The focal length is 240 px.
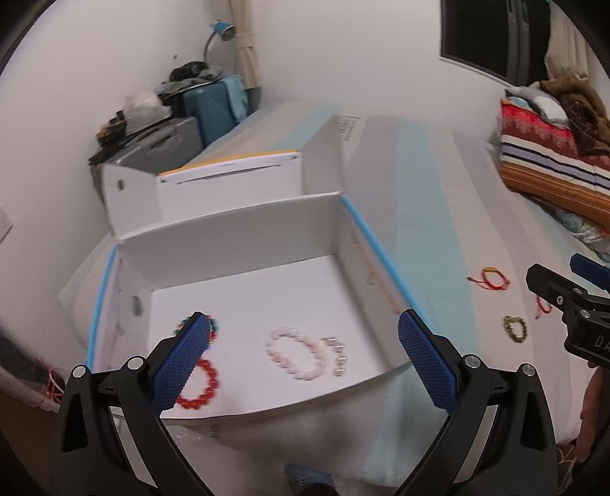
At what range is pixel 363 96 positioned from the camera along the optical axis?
0.999 metres

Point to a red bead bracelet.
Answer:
(202, 385)

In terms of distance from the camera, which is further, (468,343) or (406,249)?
(406,249)

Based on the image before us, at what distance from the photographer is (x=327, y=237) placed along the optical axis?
1.190 ft

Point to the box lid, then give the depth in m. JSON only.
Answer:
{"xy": [214, 183], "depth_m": 0.481}

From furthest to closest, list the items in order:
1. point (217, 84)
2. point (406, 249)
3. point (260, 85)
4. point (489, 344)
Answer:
point (260, 85)
point (217, 84)
point (406, 249)
point (489, 344)

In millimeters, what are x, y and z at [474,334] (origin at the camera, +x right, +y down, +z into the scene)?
(265, 129, 274)

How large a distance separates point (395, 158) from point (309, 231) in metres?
0.565

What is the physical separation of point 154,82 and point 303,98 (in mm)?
798

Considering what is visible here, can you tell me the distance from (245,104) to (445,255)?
1168mm

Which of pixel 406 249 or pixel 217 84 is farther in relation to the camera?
pixel 217 84

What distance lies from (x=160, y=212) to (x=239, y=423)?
1.486ft

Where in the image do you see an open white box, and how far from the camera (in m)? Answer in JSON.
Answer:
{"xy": [229, 225], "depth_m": 0.300}

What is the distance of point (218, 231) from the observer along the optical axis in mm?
301

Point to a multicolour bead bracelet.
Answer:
(214, 324)

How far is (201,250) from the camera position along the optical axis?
0.313 m

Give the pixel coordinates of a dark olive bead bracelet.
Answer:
[516, 328]

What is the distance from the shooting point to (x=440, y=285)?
34.1 cm

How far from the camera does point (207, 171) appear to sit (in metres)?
0.470

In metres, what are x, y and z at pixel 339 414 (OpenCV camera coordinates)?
(0.042, 0.191, 0.223)

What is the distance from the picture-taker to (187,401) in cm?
22.2

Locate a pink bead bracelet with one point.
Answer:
(296,357)

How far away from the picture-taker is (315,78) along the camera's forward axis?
3.265ft
